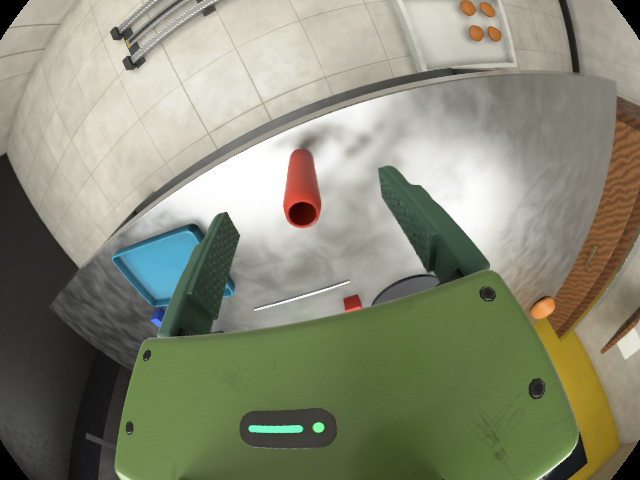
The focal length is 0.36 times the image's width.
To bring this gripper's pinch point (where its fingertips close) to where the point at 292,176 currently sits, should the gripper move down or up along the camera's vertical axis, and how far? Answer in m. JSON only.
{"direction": "up", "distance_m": 0.020}

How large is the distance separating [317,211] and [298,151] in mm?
96

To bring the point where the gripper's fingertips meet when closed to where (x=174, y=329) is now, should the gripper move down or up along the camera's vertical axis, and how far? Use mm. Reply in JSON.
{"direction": "down", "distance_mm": 60}

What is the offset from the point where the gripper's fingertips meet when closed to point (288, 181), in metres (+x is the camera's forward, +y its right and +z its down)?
(0.006, -0.011, -0.016)

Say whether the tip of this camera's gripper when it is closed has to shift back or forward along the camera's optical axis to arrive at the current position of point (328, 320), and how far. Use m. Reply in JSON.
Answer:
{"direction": "back", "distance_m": 0.095}

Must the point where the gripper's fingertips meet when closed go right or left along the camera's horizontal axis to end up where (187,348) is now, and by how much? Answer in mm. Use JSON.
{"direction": "left", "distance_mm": 25}

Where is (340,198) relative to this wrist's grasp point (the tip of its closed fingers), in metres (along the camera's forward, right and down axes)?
(0.100, 0.033, -0.021)

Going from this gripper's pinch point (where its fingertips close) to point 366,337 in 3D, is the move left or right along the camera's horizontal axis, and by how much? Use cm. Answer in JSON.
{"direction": "right", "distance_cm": 2.0}

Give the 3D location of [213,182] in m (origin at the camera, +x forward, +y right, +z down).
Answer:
(0.218, -0.113, -0.061)

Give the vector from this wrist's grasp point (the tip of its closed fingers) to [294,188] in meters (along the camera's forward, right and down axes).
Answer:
(-0.011, -0.005, -0.007)

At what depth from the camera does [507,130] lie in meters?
0.194

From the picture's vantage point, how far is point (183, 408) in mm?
36

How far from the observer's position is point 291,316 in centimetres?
37.2

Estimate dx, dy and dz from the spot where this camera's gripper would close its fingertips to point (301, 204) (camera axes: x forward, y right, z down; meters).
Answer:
(0.017, -0.003, -0.001)

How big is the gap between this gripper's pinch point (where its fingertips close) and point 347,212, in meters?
0.119

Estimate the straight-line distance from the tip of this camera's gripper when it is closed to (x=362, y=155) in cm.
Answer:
10.8

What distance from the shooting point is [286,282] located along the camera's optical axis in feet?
1.044

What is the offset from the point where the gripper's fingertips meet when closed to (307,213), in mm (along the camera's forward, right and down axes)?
(6, 2, 6)

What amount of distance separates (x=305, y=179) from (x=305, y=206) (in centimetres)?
2.2

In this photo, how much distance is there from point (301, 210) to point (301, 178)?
22mm
